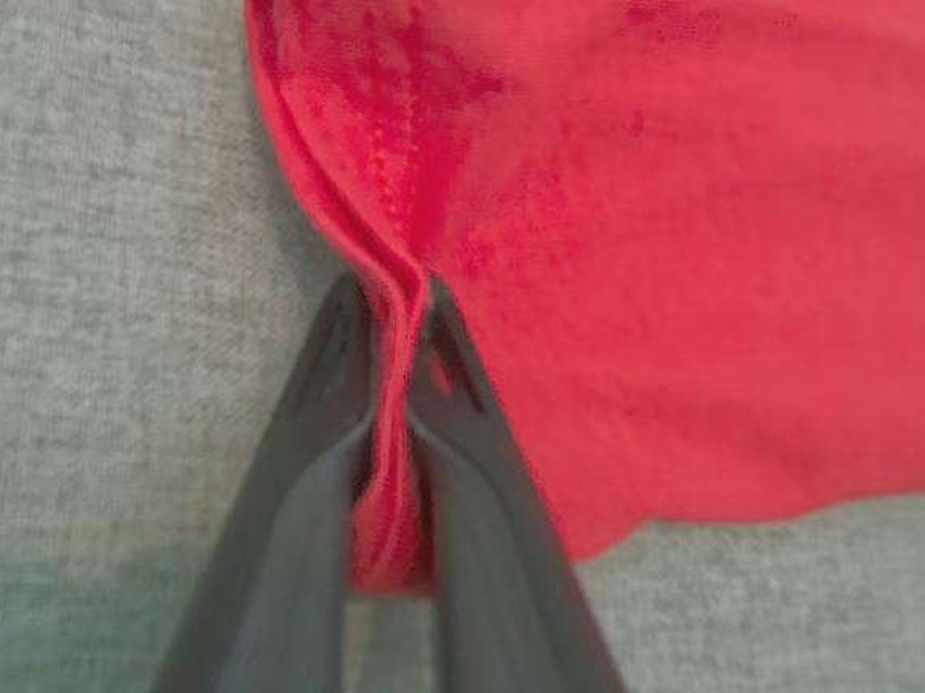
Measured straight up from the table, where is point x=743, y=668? 0 mm
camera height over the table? 87 mm
